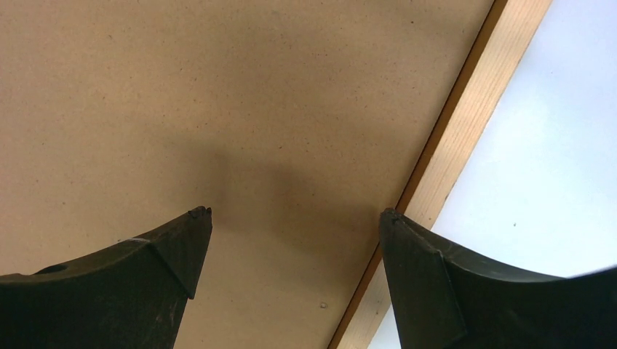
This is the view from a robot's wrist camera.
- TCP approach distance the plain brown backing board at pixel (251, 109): 0.047 m
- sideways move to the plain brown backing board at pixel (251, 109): left 0.021 m
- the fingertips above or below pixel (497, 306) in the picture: above
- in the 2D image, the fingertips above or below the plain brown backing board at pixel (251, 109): below
